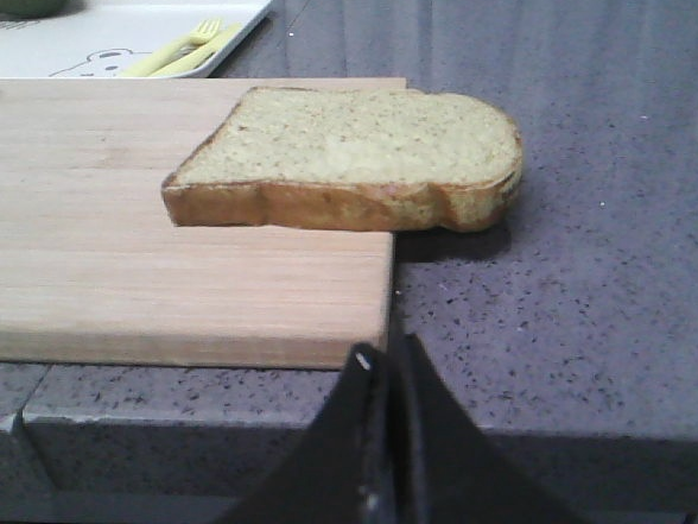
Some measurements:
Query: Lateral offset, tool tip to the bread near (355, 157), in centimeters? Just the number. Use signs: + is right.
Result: -1.3
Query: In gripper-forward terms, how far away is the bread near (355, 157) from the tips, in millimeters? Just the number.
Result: 142
